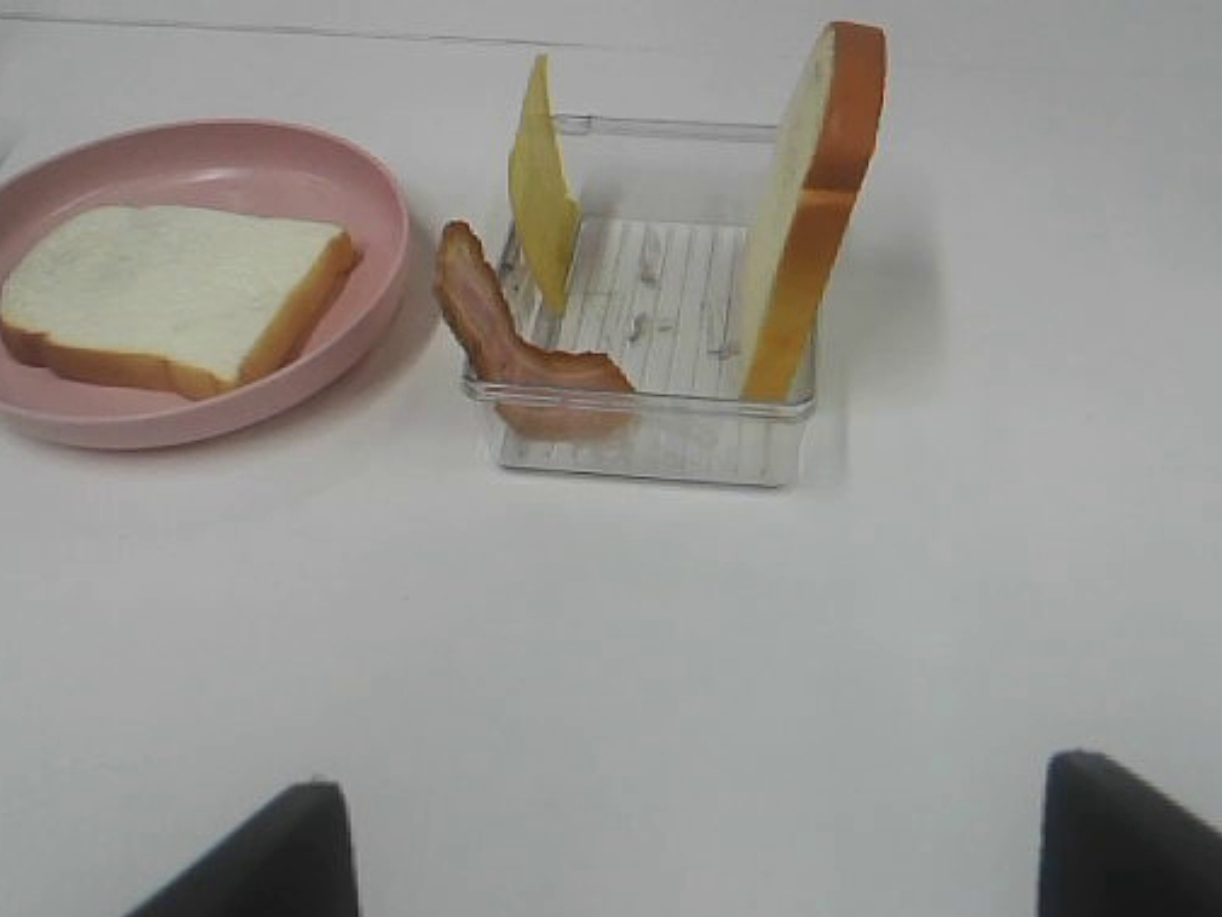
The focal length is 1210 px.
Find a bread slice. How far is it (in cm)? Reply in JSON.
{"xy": [187, 301], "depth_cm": 50.8}
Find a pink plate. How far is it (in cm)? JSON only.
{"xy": [252, 168], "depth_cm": 59.5}
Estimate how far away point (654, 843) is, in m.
0.378
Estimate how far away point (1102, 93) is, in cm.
66.5
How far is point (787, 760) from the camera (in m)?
0.397
